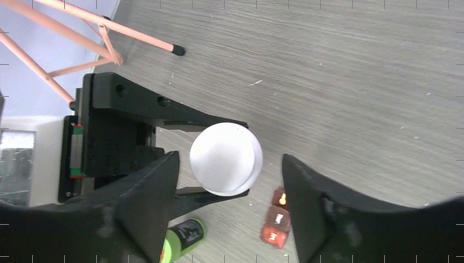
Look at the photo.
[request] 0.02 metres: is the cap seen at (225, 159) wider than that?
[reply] Yep.
